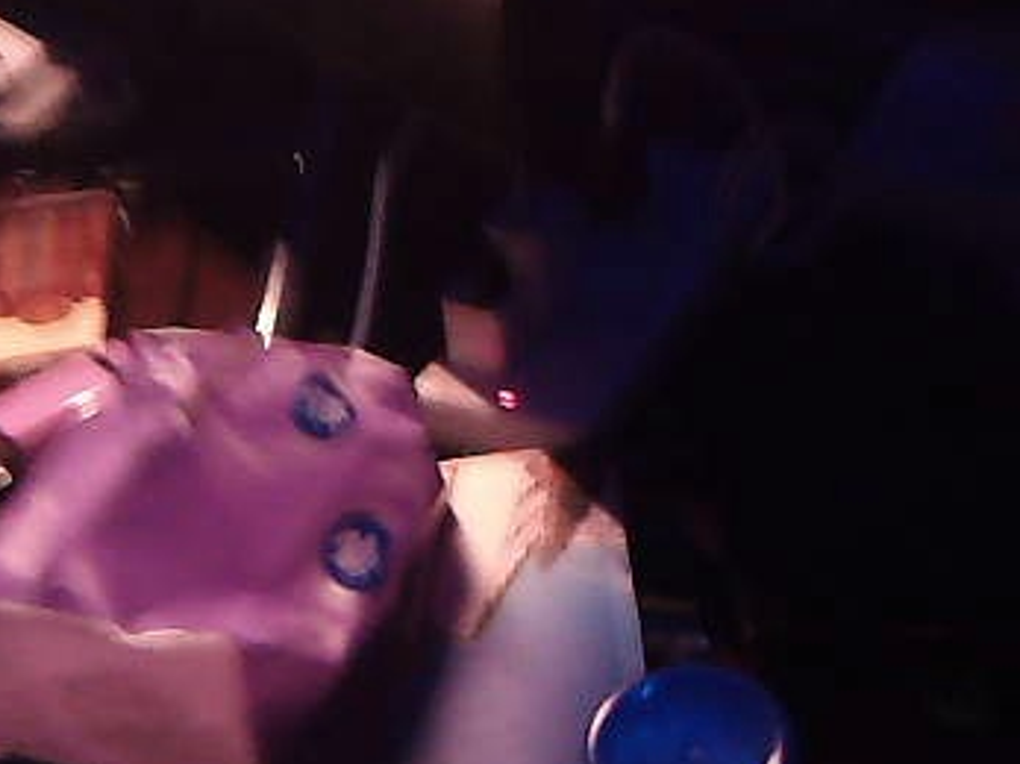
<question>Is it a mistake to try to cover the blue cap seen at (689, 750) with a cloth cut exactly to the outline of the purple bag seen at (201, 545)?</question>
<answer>no</answer>
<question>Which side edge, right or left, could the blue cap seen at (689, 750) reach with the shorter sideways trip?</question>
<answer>right</answer>
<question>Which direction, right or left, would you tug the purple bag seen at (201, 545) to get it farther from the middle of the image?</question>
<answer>left</answer>
